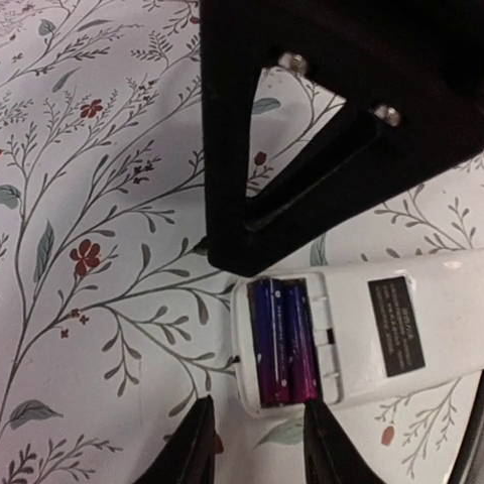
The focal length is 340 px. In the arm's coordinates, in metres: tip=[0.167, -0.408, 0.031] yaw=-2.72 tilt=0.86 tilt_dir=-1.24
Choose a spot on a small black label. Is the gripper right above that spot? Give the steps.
Small black label: pixel (389, 292)
Spot straight below the gripper: (255, 408)
Offset right in the picture ≈ 0.051 m
Offset up in the picture ≈ 0.040 m
Picture right, in the arm's axes = (cos(yaw), sin(yaw)) = (cos(-2.72), sin(-2.72)) = (-0.912, -0.409)
Picture up, in the arm's axes = (-sin(yaw), cos(yaw)) = (0.409, -0.912)
Move = offset right × picture right + offset up × picture up = 0.051 × (-0.912, -0.409) + 0.040 × (0.409, -0.912) = (-0.030, -0.057) m
Goal = tip + move = (0.167, -0.408) + (-0.030, -0.057) = (0.137, -0.465) m
Length of the move = √((-0.030)² + (-0.057)²) = 0.064 m
Lined up (within 0.02 m)? 0.064 ≥ 0.02, so no
